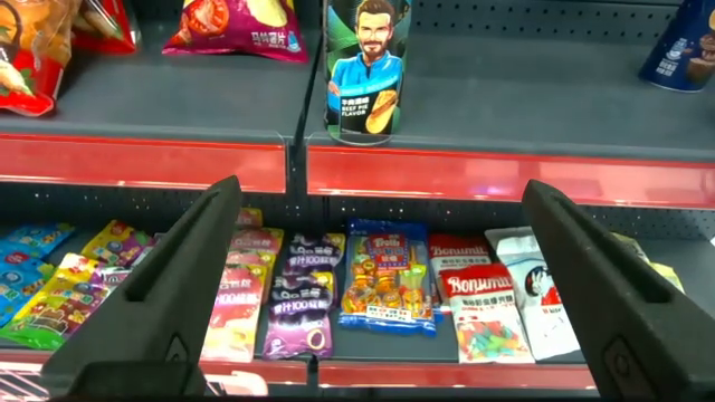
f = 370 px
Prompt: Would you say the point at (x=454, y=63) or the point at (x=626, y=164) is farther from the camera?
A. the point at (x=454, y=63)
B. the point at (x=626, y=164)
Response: A

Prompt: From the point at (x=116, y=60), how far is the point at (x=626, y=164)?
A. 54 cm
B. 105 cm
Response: A

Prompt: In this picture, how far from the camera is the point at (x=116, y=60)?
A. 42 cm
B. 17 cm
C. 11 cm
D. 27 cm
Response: A

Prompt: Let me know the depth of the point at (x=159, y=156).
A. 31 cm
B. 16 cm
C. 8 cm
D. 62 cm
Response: A

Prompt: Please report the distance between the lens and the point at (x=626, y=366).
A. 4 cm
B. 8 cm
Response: B

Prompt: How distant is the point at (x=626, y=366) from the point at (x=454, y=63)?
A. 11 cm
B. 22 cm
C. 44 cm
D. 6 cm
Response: C

